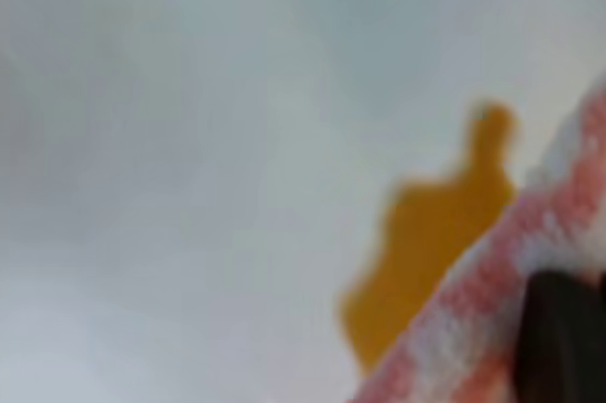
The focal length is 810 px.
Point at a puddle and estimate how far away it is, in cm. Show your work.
Pixel: (429, 246)
Endpoints: (344, 328), (517, 121)
Size in the image = sqrt((517 - 344)**2 + (328 - 121)**2) = 270 px
Physical size ~ 9.1 cm
Distance from the camera = focal length * physical size / size in the image = 810 * 9.1 / 270 = 27.3 cm
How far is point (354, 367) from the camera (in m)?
0.279
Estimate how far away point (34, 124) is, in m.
0.333
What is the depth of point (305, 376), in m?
0.286
